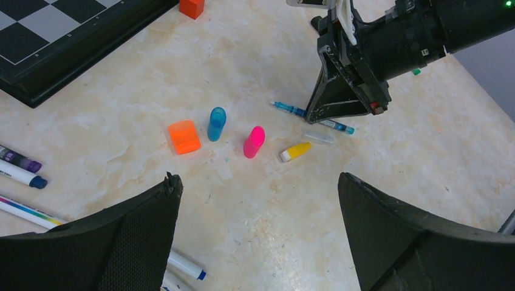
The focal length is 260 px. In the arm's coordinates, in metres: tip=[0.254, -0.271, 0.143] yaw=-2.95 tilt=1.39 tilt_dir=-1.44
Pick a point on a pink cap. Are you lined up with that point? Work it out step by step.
Pink cap: pixel (254, 142)
Going straight down, the gripper lands at: (222, 226)
Gap right in the picture ≈ 0.022 m
Gap up in the picture ≈ 0.080 m
Picture right, in the arm's axes = (cos(yaw), sin(yaw)) = (cos(-2.95), sin(-2.95)) = (-0.982, -0.190)
Picture up, in the arm's axes = (-sin(yaw), cos(yaw)) = (0.190, -0.982)
Move = gap right × picture right + gap up × picture up = 0.022 × (-0.982, -0.190) + 0.080 × (0.190, -0.982) = (-0.006, -0.083) m
Goal = tip + move = (0.254, -0.271) + (-0.006, -0.083) = (0.248, -0.354) m
Distance to move = √((-0.006)² + (-0.083)²) = 0.083 m
Lined up (within 0.02 m)? 0.083 ≥ 0.02, so no
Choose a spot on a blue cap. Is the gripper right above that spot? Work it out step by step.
Blue cap: pixel (38, 183)
Going straight down, the gripper lands at: (222, 226)
Gap right in the picture ≈ -0.159 m
Gap up in the picture ≈ 0.023 m
Picture right, in the arm's axes = (cos(yaw), sin(yaw)) = (cos(-2.95), sin(-2.95)) = (-0.982, -0.190)
Picture up, in the arm's axes = (-sin(yaw), cos(yaw)) = (0.190, -0.982)
Move = gap right × picture right + gap up × picture up = -0.159 × (-0.982, -0.190) + 0.023 × (0.190, -0.982) = (0.161, 0.008) m
Goal = tip + move = (0.254, -0.271) + (0.161, 0.008) = (0.415, -0.263) m
Distance to move = √(0.161² + 0.008²) = 0.161 m
Lined up (within 0.02 m)? 0.161 ≥ 0.02, so no
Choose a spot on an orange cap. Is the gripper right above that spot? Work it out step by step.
Orange cap: pixel (181, 130)
Going straight down, the gripper lands at: (222, 226)
Gap right in the picture ≈ -0.053 m
Gap up in the picture ≈ 0.091 m
Picture right, in the arm's axes = (cos(yaw), sin(yaw)) = (cos(-2.95), sin(-2.95)) = (-0.982, -0.190)
Picture up, in the arm's axes = (-sin(yaw), cos(yaw)) = (0.190, -0.982)
Move = gap right × picture right + gap up × picture up = -0.053 × (-0.982, -0.190) + 0.091 × (0.190, -0.982) = (0.069, -0.079) m
Goal = tip + move = (0.254, -0.271) + (0.069, -0.079) = (0.323, -0.350) m
Distance to move = √(0.069² + (-0.079)²) = 0.105 m
Lined up (within 0.02 m)? 0.105 ≥ 0.02, so no
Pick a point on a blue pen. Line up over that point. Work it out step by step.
Blue pen: pixel (281, 106)
Going straight down, the gripper lands at: (222, 226)
Gap right in the picture ≈ 0.063 m
Gap up in the picture ≈ 0.152 m
Picture right, in the arm's axes = (cos(yaw), sin(yaw)) = (cos(-2.95), sin(-2.95)) = (-0.982, -0.190)
Picture up, in the arm's axes = (-sin(yaw), cos(yaw)) = (0.190, -0.982)
Move = gap right × picture right + gap up × picture up = 0.063 × (-0.982, -0.190) + 0.152 × (0.190, -0.982) = (-0.033, -0.161) m
Goal = tip + move = (0.254, -0.271) + (-0.033, -0.161) = (0.221, -0.432) m
Distance to move = √((-0.033)² + (-0.161)²) = 0.164 m
Lined up before the move (within 0.02 m)? 0.164 ≥ 0.02, so no
